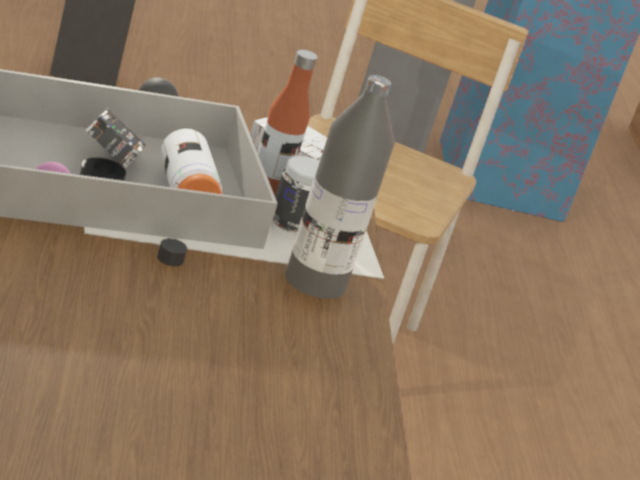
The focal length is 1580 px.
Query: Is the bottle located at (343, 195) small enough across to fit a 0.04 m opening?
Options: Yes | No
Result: No
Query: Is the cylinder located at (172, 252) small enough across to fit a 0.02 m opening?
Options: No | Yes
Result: No
